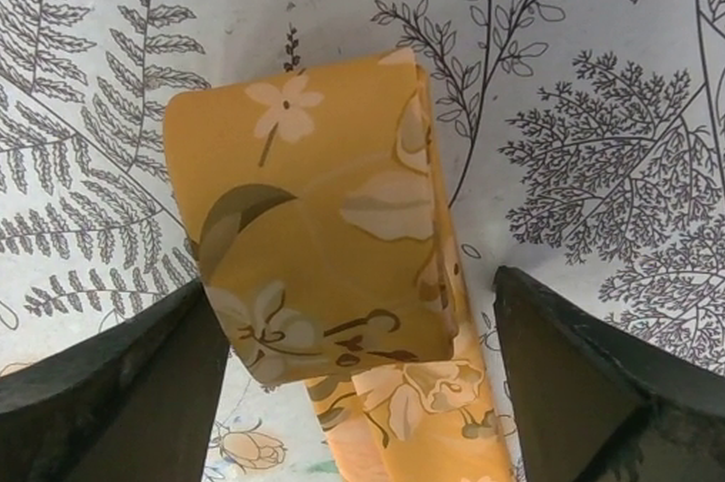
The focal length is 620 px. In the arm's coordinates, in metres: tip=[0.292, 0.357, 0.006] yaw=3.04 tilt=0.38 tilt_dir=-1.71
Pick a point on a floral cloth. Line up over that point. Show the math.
Floral cloth: at (311, 203)
Going straight down, the gripper lands at: (362, 279)
Error right in the picture ≈ -0.007 m
Error up in the picture ≈ 0.041 m
Picture right, in the arm's axes = (cos(yaw), sin(yaw)) = (cos(3.04), sin(3.04)) = (-0.995, 0.101)
Picture up, in the arm's axes = (-sin(yaw), cos(yaw)) = (-0.101, -0.995)
Move = error right × picture right + error up × picture up = -0.007 × (-0.995, 0.101) + 0.041 × (-0.101, -0.995) = (0.003, -0.042) m
Target = tip + move = (0.292, 0.357) + (0.003, -0.042) = (0.295, 0.315) m
Length of the move = √(0.003² + (-0.042)²) = 0.042 m
Lined up already (within 0.02 m)? 0.042 ≥ 0.02, so no
